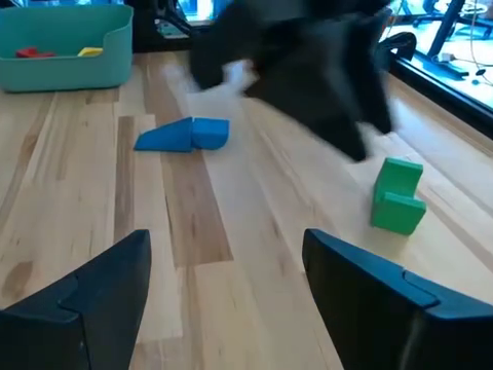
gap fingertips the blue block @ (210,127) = 247 mm
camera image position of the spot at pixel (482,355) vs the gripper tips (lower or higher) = lower
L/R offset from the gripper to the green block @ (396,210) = 138 mm to the right
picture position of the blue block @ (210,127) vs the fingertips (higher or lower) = higher
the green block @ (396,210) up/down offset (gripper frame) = 49 mm down
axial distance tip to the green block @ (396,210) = 133 mm
